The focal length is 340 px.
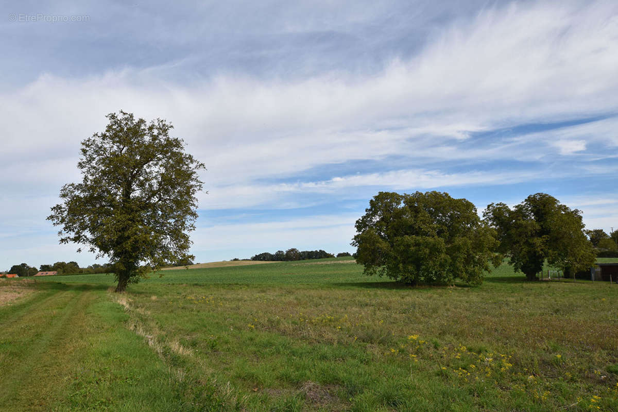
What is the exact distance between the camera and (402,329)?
44.3 feet

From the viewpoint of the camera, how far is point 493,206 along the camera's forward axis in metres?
47.1

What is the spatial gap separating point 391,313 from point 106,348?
13.2 meters

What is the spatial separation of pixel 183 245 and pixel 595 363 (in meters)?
29.1

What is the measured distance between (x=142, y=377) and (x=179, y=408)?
6.08 ft

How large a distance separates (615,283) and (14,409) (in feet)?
192

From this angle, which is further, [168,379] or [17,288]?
[17,288]

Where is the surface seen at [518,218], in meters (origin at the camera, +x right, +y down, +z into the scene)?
(28.54, 1.65, 45.75)

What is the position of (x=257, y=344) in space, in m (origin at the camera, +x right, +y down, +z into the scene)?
(-1.71, 4.62, 11.17)

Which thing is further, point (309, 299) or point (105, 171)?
point (105, 171)

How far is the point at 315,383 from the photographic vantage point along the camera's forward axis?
25.5 feet

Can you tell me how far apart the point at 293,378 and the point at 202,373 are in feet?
6.98

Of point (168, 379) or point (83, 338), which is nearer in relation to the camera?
point (168, 379)

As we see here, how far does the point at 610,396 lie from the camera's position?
23.1 ft

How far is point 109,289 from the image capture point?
105ft

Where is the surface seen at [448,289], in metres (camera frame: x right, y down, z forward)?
(14.30, 8.56, 34.31)

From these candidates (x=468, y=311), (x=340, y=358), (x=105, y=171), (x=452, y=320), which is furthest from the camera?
(x=105, y=171)

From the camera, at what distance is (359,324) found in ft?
47.1

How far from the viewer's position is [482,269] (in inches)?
1499

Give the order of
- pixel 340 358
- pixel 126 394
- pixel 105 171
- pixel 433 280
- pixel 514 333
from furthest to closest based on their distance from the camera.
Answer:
1. pixel 433 280
2. pixel 105 171
3. pixel 514 333
4. pixel 340 358
5. pixel 126 394

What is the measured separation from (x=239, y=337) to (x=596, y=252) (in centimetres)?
5123

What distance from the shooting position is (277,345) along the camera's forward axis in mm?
10977

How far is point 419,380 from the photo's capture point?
7.86m
